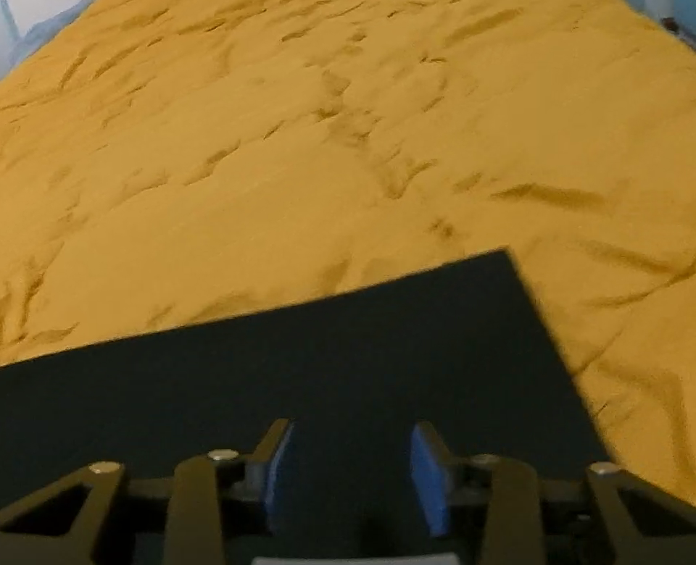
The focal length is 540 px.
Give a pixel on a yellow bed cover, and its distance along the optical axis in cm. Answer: column 361, row 106, 49.0 centimetres
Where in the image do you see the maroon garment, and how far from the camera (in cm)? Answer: The camera can't see the maroon garment from here.
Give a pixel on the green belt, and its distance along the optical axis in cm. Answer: I'd need a view that shows the green belt, and this one doesn't.
